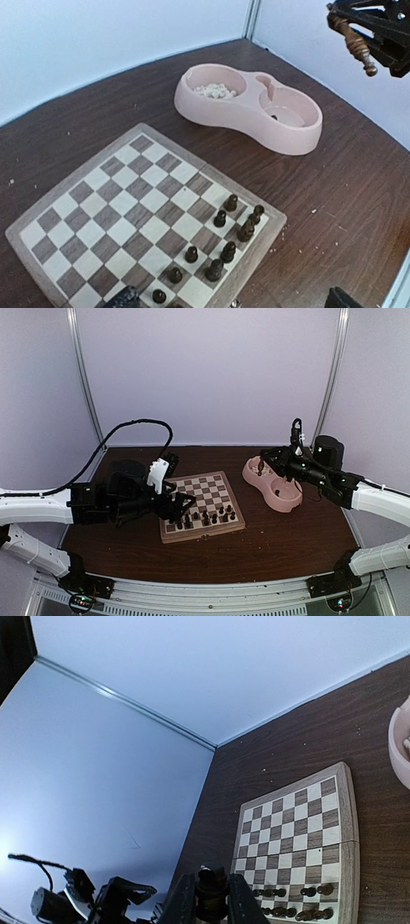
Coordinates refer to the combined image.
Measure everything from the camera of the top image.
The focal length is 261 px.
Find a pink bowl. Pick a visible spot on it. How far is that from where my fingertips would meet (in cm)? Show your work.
Where the fingertips would meet: pixel (233, 303), depth: about 9.3 cm
Pink bowl: pixel (240, 119), depth: about 47.1 cm
Ahead = object depth - fingertip depth = 47.1 - 9.3 = 37.8 cm
Right of the fingertips: about 1.6 cm
Down from the fingertips: about -14.2 cm
Straight-line distance = sqrt(ahead^2 + right^2 + down^2) = sqrt(37.8^2 + 1.6^2 + (-14.2)^2) = 40.4 cm
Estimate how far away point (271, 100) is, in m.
0.53
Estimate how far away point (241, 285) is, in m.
0.29
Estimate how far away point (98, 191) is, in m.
0.33
